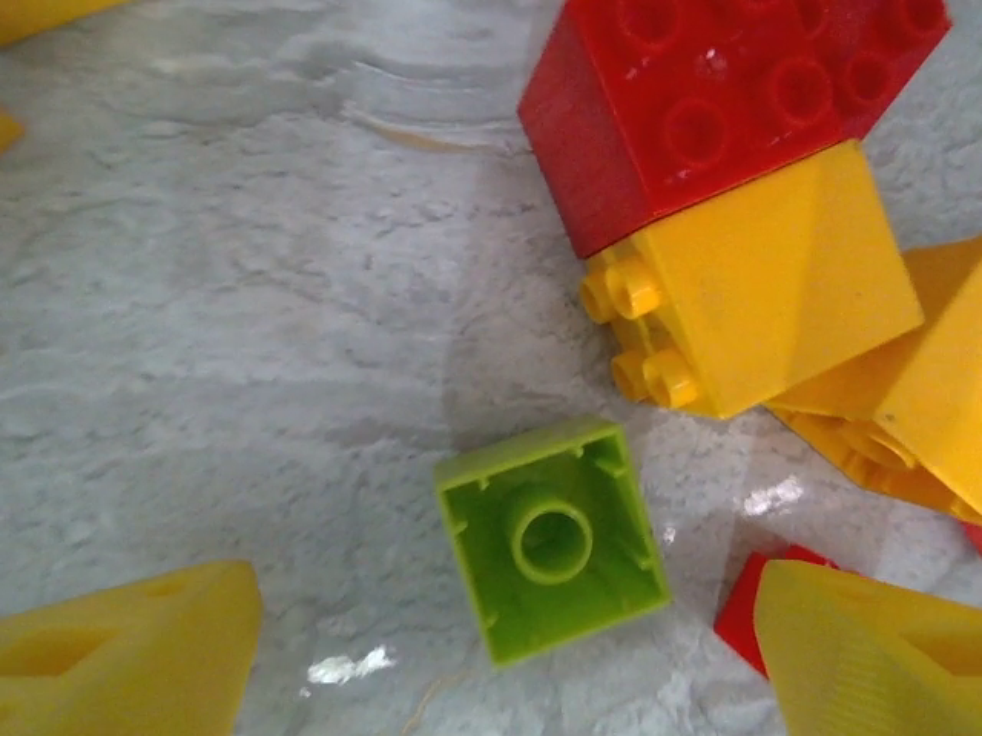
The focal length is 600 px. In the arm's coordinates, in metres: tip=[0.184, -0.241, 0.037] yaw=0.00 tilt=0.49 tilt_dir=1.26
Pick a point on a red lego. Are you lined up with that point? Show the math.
Red lego: pixel (721, 108)
Going straight down, the gripper lands at: (498, 575)
Offset right in the image ≈ 0.028 m
Offset up in the image ≈ 0.070 m
Image right, in the arm's axes = (cos(yaw), sin(yaw)) = (cos(0.00), sin(0.00)) = (1.000, 0.000)
Image up, in the arm's axes = (-sin(yaw), cos(yaw)) = (0.000, 1.000)
Move = offset right × image right + offset up × image up = 0.028 × (1.000, 0.000) + 0.070 × (0.000, 1.000) = (0.028, 0.070) m
New position = tip + move = (0.184, -0.241) + (0.028, 0.070) = (0.212, -0.171) m
Distance to move = √(0.028² + 0.070²) = 0.075 m
Lined up (within 0.02 m)? 0.075 ≥ 0.02, so no
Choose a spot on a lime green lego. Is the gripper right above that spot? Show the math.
Lime green lego: pixel (553, 537)
Going straight down, the gripper lands at: (498, 575)
Offset right in the image ≈ 0.010 m
Offset up in the image ≈ 0.005 m
Image right, in the arm's axes = (cos(yaw), sin(yaw)) = (cos(0.00), sin(0.00)) = (1.000, 0.000)
Image up, in the arm's axes = (-sin(yaw), cos(yaw)) = (0.000, 1.000)
Move = offset right × image right + offset up × image up = 0.010 × (1.000, 0.000) + 0.005 × (0.000, 1.000) = (0.010, 0.005) m
New position = tip + move = (0.184, -0.241) + (0.010, 0.005) = (0.194, -0.236) m
Distance to move = √(0.010² + 0.005²) = 0.011 m
Lined up (within 0.02 m)? 0.011 < 0.02, so yes
